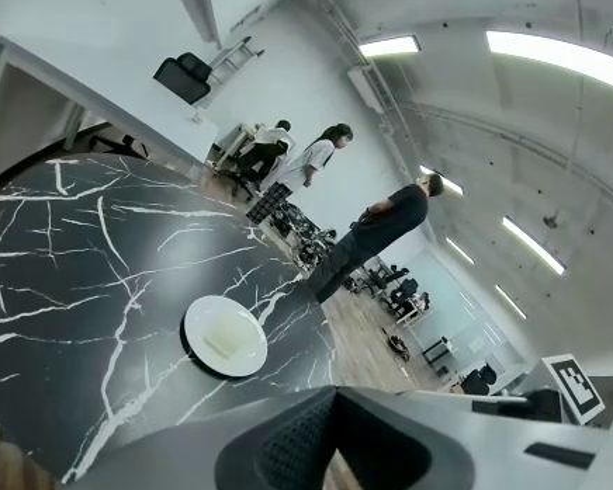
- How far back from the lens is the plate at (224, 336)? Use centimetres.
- Roughly 31.9 centimetres.
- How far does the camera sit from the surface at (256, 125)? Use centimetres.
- Roughly 385.0 centimetres.
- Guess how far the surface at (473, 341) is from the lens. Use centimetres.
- Roughly 445.2 centimetres.
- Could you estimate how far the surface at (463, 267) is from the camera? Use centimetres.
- Roughly 551.3 centimetres.
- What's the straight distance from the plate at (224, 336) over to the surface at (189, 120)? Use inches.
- Roughly 46.5 inches.
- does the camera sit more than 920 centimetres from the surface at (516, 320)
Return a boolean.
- False
